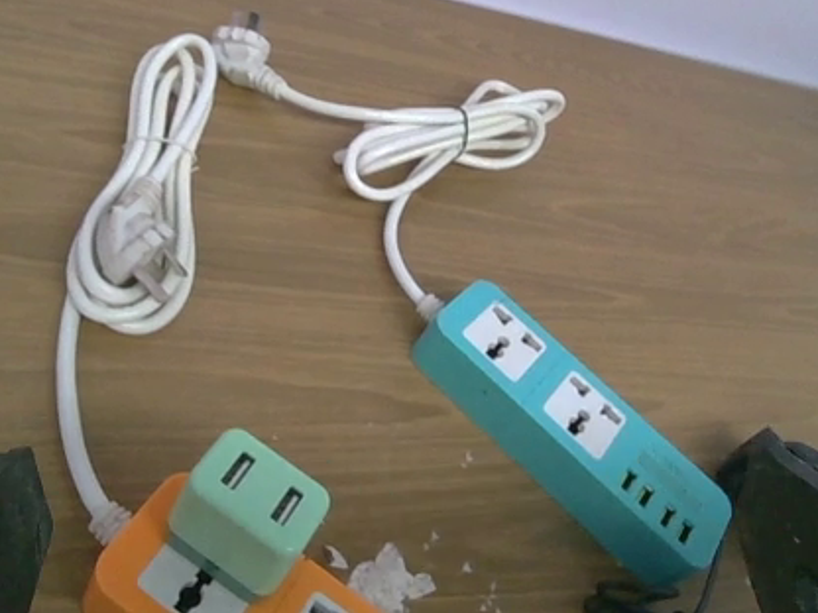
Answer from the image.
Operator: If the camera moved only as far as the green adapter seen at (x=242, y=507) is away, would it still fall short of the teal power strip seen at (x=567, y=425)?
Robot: yes
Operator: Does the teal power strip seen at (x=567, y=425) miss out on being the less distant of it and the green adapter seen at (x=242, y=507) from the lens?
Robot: yes
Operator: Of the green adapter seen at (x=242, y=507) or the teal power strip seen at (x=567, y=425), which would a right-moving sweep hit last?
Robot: the teal power strip
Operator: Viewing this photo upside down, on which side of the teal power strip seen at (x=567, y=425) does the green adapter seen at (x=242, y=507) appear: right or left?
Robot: right
